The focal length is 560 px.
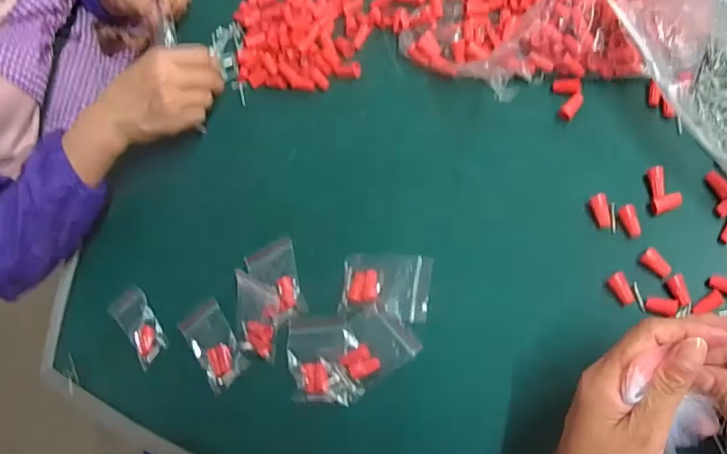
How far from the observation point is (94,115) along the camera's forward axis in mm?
454

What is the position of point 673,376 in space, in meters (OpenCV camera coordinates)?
(0.150, 0.082, 0.243)

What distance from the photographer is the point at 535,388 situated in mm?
352

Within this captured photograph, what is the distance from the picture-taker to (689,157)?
1.159 feet

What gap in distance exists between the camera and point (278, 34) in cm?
52.6

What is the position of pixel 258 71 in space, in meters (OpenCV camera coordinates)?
(-0.109, -0.147, 0.528)

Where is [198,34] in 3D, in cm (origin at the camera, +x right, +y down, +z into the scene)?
(-19.7, -20.5, 58.6)

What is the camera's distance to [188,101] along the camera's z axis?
18.46 inches

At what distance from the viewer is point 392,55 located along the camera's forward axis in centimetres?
48.3

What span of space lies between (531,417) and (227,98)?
0.407m

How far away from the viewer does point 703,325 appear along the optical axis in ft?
0.803

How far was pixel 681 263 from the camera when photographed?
33.4 cm

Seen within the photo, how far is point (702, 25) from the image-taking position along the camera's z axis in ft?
1.146
